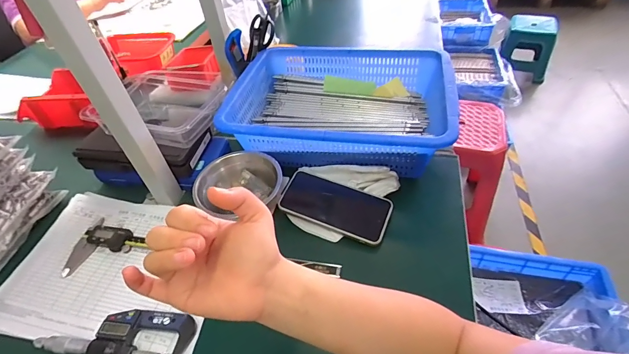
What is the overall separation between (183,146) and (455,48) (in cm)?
161.0

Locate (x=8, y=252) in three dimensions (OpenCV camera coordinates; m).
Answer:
(-0.444, 0.110, 0.493)

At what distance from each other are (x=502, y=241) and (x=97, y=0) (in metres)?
1.542

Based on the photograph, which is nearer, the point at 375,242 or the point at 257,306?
the point at 257,306

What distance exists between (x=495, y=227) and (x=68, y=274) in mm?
1214

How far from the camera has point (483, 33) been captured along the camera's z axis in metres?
1.604

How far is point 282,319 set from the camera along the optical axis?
26.9 cm

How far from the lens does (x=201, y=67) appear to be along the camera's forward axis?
69.9cm

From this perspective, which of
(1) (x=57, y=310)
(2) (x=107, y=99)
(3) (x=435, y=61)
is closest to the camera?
(2) (x=107, y=99)

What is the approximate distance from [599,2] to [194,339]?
223.1 cm

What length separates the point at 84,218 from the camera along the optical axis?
20.90 inches

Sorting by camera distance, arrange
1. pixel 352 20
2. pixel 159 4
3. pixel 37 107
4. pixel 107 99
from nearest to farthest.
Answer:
pixel 107 99, pixel 37 107, pixel 159 4, pixel 352 20

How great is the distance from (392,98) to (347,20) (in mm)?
1668

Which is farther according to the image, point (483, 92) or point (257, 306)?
point (483, 92)

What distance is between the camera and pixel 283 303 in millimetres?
266

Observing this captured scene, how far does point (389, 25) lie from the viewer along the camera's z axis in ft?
5.839

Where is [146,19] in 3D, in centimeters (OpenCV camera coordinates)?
(-52.8, -49.7, 107.2)

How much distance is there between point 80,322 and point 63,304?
0.138 ft

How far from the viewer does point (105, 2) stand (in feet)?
3.483

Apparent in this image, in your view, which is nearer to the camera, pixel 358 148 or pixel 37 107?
pixel 358 148

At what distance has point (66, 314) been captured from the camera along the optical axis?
435mm

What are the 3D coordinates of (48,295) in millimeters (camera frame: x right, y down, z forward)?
(-355, 158, 455)

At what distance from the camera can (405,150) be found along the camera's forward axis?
469 mm
